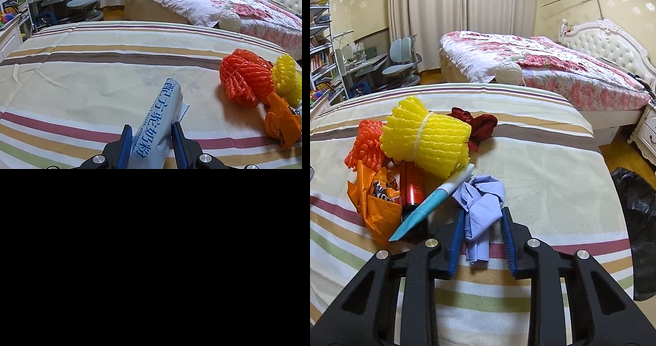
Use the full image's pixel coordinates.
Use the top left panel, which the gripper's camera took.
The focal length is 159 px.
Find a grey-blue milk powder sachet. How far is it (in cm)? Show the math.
Position in the image: (157, 131)
Edge pixels: (134, 135), (169, 146)
Size in the image = sqrt((169 - 134)^2 + (146 - 135)^2) = 37 px
Real size: about 2.7 cm
Depth = focal length * real size / size in the image = 159 * 2.7 / 37 = 11.6 cm
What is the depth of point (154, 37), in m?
0.307
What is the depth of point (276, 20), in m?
0.738
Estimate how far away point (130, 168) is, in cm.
9.7
